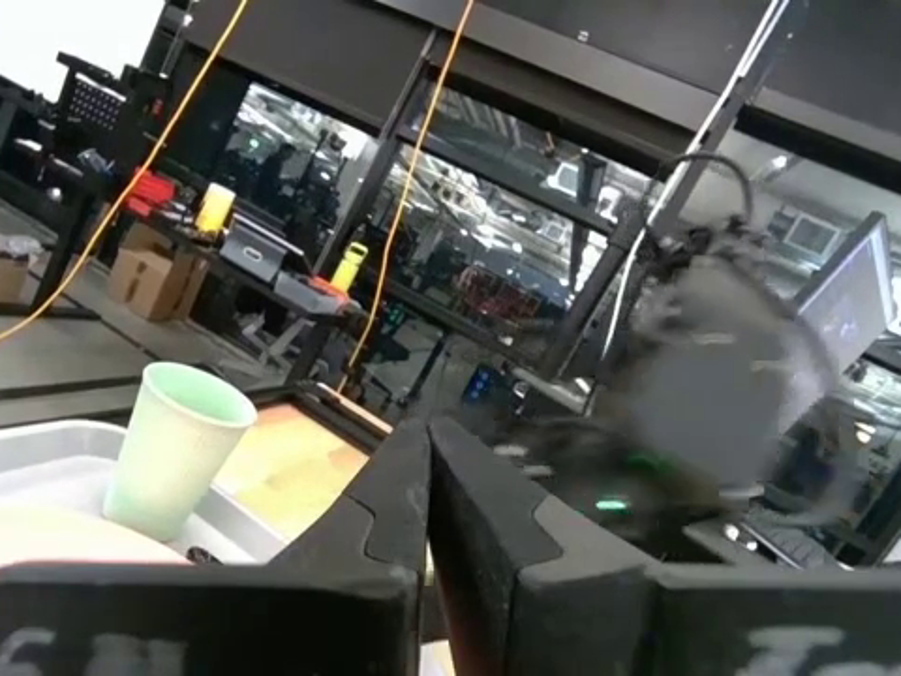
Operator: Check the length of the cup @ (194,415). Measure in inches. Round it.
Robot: About 5 in.
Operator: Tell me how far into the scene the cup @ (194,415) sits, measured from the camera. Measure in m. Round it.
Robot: Roughly 0.38 m.
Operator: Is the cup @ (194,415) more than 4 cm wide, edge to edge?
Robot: yes
